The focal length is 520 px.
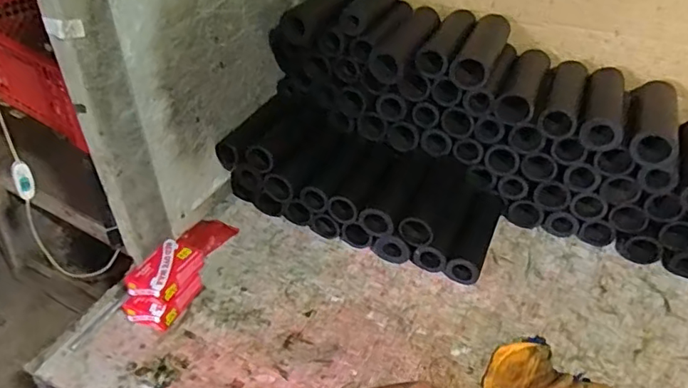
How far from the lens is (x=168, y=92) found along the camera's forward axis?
0.733 metres

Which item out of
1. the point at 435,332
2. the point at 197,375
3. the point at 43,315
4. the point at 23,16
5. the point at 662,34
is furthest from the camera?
the point at 43,315

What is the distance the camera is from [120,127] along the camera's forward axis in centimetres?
65.3

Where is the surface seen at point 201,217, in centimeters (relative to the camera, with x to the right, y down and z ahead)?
(-24.1, 4.0, 88.8)

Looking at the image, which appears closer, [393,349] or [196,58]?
[393,349]

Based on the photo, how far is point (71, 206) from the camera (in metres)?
1.136

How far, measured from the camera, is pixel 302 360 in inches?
26.84

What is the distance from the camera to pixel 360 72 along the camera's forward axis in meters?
0.872

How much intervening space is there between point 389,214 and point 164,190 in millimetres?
342

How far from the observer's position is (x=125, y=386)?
64.2cm

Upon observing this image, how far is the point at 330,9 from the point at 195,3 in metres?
0.215

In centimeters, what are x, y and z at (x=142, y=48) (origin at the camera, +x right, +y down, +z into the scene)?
(-25.3, -18.2, 65.7)

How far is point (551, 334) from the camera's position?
2.363 ft

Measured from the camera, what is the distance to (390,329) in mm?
726

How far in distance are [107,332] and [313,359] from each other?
281 mm

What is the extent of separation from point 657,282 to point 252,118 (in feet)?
2.322

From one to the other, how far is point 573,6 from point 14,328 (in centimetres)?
146.0

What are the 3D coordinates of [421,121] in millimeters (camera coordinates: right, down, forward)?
(130, -122, 882)

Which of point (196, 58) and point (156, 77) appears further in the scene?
point (196, 58)

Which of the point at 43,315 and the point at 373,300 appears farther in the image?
the point at 43,315

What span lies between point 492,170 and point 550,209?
11.3 centimetres

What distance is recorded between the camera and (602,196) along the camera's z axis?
80.5 centimetres

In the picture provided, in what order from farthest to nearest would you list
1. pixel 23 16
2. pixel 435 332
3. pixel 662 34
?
pixel 23 16
pixel 662 34
pixel 435 332
